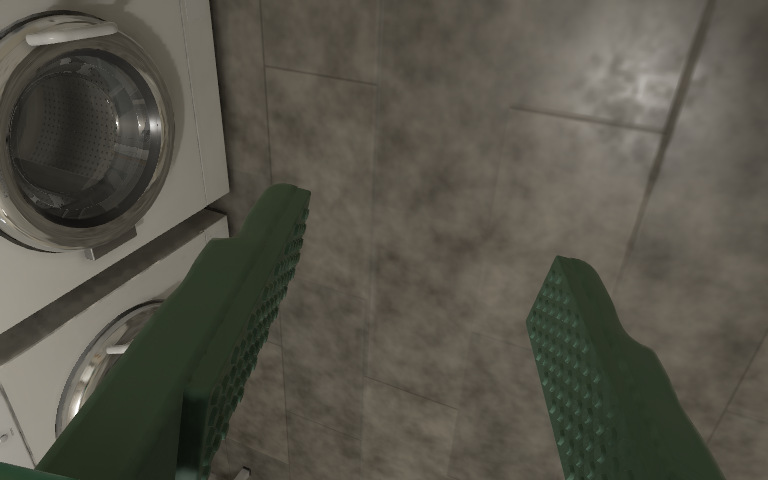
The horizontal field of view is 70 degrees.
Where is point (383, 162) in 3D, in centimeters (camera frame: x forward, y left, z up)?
(132.8, 0.1, 18.9)

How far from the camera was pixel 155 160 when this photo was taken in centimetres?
121.1

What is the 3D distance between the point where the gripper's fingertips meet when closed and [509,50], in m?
1.048

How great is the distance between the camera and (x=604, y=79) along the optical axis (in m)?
1.047

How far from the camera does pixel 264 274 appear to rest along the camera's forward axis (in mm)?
97

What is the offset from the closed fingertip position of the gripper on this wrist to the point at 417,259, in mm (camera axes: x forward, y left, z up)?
(1276, -77, -49)

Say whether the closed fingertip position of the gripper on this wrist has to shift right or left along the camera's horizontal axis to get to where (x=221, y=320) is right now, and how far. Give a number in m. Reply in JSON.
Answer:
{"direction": "left", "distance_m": 0.036}

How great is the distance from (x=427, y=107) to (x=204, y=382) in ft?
3.915

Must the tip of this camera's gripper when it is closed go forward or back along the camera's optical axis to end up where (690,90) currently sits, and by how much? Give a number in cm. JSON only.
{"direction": "forward", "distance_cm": 85.2}

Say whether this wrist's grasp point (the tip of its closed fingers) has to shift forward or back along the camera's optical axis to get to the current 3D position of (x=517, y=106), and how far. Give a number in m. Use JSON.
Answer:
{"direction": "forward", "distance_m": 0.991}

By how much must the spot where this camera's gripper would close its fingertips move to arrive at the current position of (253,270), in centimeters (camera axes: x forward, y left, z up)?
(-4.8, 3.4, -0.4)

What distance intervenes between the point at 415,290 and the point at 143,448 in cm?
141.9

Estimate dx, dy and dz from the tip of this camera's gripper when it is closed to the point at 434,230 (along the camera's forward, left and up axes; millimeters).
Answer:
(1213, -115, 25)

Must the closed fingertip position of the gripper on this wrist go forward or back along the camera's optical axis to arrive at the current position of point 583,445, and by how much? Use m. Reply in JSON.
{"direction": "back", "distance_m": 0.049}

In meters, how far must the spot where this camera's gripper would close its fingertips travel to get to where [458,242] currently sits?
1.214

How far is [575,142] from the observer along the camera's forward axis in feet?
3.684

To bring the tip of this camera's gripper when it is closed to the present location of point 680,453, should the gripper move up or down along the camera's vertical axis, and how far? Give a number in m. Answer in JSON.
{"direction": "down", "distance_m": 0.031}

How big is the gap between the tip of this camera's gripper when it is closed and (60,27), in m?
1.029

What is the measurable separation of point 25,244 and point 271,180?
0.623 meters

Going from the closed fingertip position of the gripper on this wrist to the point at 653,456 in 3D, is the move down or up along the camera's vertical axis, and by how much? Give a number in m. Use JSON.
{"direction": "down", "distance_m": 0.031}
